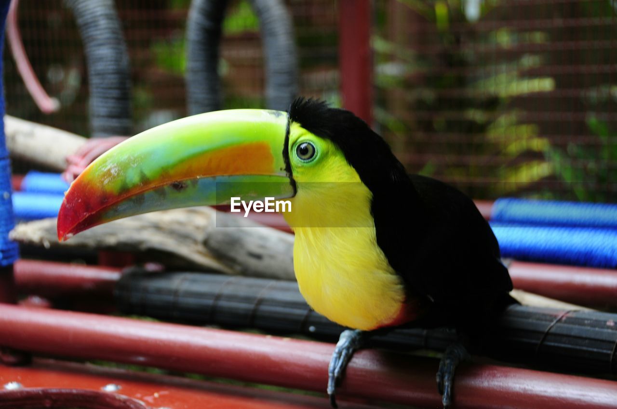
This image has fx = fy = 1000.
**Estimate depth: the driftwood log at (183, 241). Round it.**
76 centimeters

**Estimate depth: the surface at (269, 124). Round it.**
53 centimeters

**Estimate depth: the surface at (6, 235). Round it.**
67 centimeters

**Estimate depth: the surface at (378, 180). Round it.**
52 centimeters

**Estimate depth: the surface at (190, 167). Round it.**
52 centimeters

